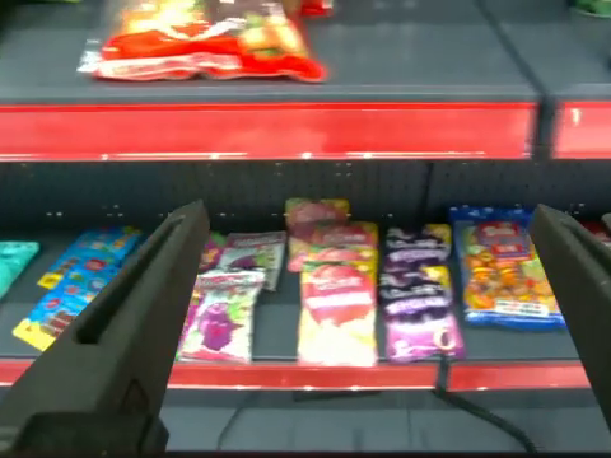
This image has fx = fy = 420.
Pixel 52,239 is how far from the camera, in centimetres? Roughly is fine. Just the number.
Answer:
79
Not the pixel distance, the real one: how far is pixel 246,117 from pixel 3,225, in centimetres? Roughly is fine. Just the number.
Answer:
73
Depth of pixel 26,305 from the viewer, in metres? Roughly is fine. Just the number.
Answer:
0.70
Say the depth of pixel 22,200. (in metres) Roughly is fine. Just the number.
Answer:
0.80
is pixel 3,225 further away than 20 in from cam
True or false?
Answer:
True
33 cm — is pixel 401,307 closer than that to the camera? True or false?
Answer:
False
